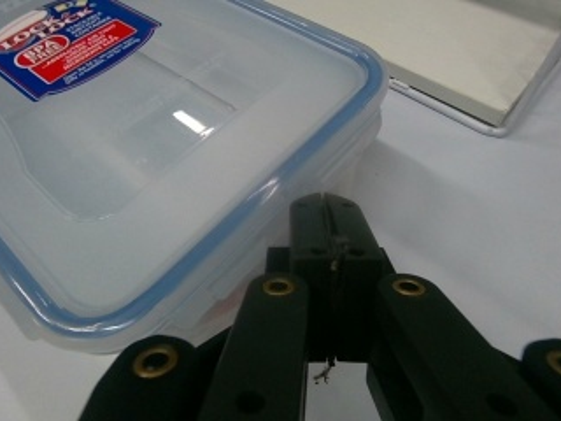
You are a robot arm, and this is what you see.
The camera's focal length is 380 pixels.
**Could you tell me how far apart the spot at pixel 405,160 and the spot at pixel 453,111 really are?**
4.2 centimetres

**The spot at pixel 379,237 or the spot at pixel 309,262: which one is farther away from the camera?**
the spot at pixel 379,237

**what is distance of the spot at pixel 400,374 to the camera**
6.1 centimetres

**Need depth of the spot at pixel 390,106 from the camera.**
20.5 centimetres

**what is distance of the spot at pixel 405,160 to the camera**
18.4 centimetres

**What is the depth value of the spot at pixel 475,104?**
18.6 centimetres

